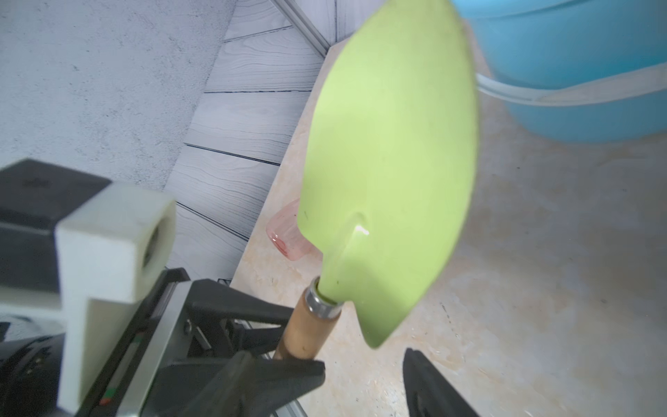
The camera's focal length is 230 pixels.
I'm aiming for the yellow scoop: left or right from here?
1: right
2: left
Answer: 1
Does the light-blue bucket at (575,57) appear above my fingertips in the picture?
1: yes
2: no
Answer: 1
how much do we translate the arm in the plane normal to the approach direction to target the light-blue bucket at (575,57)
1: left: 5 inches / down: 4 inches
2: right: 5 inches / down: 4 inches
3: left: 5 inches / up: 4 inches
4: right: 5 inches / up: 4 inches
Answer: 4
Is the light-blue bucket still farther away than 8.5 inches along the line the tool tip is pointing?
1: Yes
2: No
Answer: 2
